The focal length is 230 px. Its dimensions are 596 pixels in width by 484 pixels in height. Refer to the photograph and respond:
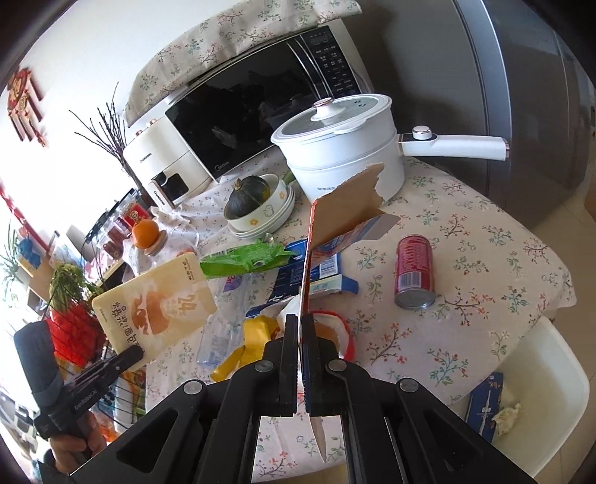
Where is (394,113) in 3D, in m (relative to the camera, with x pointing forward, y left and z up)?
(0.640, -0.337, 0.528)

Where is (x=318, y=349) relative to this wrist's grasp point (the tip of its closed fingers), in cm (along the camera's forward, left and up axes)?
(-3.9, -0.7, 0.0)

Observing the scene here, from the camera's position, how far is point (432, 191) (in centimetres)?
36.3

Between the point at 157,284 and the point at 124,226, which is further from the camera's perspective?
the point at 124,226

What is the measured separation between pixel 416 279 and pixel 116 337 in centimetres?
33.5

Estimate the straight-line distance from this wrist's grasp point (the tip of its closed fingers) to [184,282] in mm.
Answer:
187

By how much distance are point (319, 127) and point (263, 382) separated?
1.173 ft

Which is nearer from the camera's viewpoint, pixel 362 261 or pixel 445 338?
pixel 445 338

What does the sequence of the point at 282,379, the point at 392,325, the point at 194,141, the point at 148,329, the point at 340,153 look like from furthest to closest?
the point at 194,141 → the point at 340,153 → the point at 392,325 → the point at 148,329 → the point at 282,379

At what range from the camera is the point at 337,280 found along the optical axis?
32.6cm

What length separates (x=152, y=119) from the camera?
50.3 cm

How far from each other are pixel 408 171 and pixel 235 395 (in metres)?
0.506

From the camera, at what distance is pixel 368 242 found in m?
0.359

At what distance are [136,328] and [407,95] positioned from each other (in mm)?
813

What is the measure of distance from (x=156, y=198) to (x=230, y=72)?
0.408 metres

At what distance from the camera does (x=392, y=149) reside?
0.325 metres

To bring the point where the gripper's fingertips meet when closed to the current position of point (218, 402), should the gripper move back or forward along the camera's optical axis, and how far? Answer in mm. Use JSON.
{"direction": "back", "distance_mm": 64}

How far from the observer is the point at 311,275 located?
364 millimetres

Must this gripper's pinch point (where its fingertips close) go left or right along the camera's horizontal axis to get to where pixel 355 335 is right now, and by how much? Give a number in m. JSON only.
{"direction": "right", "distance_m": 0.069}

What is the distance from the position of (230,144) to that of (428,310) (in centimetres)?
53.8

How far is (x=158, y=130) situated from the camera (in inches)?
19.26

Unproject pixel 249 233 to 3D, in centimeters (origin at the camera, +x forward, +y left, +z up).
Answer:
(46.5, 10.3, 5.9)

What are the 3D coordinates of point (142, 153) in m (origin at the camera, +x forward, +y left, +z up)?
(0.506, 0.466, 0.321)

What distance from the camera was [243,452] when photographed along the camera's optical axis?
42mm

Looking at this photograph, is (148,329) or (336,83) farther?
(336,83)

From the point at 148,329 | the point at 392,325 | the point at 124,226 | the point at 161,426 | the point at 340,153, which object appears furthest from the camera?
the point at 124,226

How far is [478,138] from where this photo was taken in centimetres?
24.8
